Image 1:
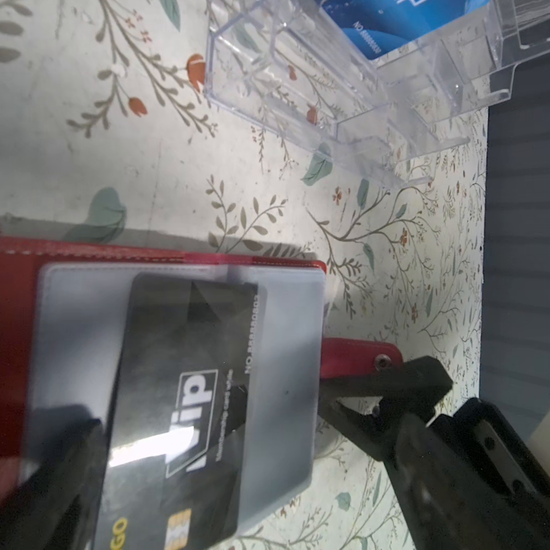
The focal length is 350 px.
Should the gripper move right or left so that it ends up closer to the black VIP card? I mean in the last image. left
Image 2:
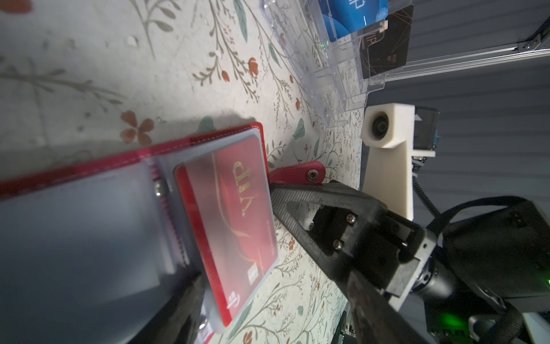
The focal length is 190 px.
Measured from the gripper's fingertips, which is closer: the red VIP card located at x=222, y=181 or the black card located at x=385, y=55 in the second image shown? red VIP card
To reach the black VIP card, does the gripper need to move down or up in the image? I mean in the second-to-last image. down
